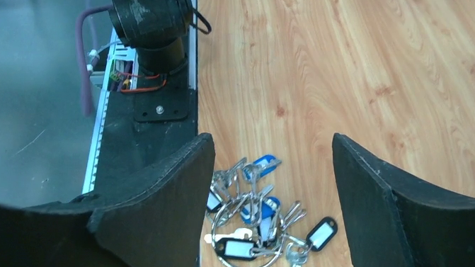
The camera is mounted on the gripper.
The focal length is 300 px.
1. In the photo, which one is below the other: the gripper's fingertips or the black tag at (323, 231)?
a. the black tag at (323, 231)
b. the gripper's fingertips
a
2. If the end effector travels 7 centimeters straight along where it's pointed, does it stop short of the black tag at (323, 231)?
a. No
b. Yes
a
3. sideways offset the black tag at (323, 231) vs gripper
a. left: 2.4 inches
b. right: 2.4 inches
b
